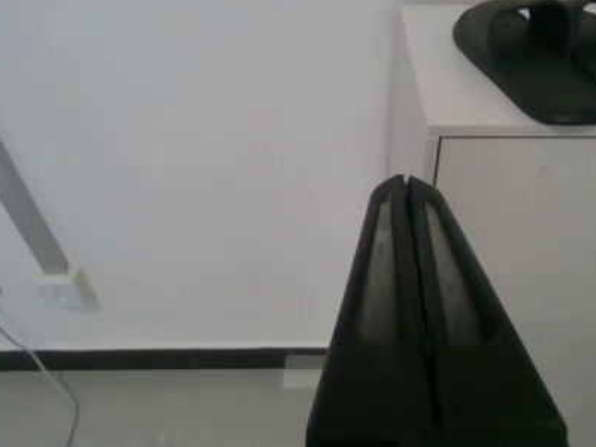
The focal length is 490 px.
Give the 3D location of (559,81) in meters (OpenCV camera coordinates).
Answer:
(0.177, -0.097, 0.310)

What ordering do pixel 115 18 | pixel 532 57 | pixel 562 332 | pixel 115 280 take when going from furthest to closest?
pixel 115 280 > pixel 115 18 > pixel 562 332 > pixel 532 57

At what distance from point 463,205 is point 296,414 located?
63.1cm

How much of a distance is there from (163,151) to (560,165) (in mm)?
465

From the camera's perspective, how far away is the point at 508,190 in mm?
324

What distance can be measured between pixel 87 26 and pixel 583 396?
0.666 metres

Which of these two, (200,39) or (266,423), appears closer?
(200,39)

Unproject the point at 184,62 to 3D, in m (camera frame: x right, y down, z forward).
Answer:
(-0.122, -0.175, 0.546)

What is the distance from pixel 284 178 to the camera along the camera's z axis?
63.7 centimetres

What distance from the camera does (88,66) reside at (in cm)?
55.9

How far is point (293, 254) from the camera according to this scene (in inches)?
28.59

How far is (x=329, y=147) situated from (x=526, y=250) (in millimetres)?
299

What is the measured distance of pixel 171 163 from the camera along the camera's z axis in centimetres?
63.4

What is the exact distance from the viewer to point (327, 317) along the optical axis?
2.649 feet

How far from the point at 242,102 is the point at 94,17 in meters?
0.167

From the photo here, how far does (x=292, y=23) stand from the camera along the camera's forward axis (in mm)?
510

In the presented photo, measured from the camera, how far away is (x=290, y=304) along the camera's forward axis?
0.800m

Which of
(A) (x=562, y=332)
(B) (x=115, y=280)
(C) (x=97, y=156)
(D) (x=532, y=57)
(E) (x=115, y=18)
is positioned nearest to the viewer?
(D) (x=532, y=57)

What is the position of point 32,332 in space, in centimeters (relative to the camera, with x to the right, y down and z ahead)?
(-43.9, 18.1, 88.1)

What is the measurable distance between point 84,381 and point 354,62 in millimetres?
744

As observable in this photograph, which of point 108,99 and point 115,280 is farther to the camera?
point 115,280

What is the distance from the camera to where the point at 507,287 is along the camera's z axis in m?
0.392

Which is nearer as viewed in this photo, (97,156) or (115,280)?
(97,156)
